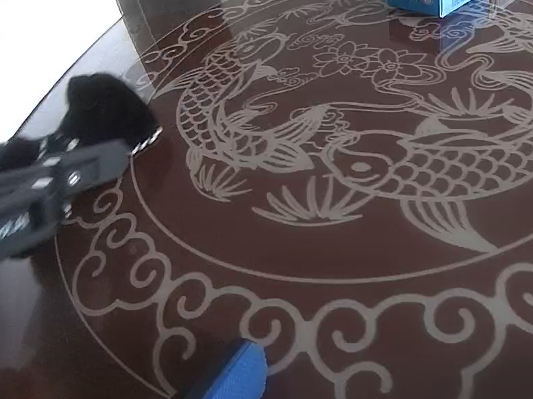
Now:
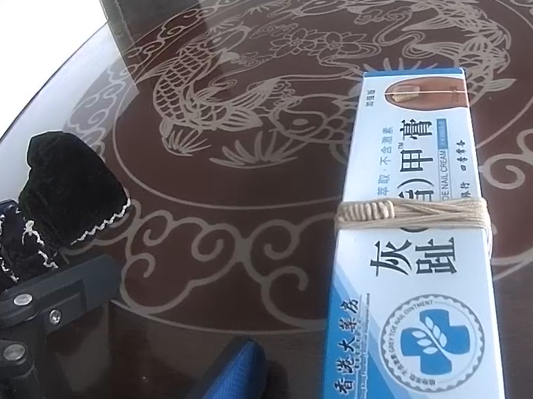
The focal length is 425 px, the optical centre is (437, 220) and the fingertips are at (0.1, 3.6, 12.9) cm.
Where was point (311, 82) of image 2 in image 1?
[368, 114]
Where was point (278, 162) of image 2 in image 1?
[339, 220]
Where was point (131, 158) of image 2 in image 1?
[154, 197]
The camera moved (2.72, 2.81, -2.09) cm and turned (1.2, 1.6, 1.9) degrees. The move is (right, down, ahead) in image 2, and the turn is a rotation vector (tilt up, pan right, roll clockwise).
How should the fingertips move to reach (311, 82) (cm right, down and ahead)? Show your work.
Match in image 1: (368, 114)
Lens distortion: too large to triangulate
Depth ≈ 19.8 cm
Right of the camera ≈ -6.3 cm
Down from the camera ≈ -6.9 cm
From the fingertips = (right, down, depth) − fingertips = (-6.3, -6.9, 19.8) − (0.1, 3.6, 12.9) = (-6.4, -10.5, 6.9) cm
If I closed now, would that point be between the fingertips? no
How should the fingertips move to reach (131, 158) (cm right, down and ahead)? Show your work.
Match in image 1: (154, 197)
Lens distortion: too large to triangulate
Depth ≈ 17.1 cm
Right of the camera ≈ -15.4 cm
Down from the camera ≈ -3.2 cm
From the fingertips = (right, down, depth) − fingertips = (-15.4, -3.2, 17.1) − (0.1, 3.6, 12.9) = (-15.5, -6.8, 4.2) cm
If I closed now, would that point be between the fingertips? no
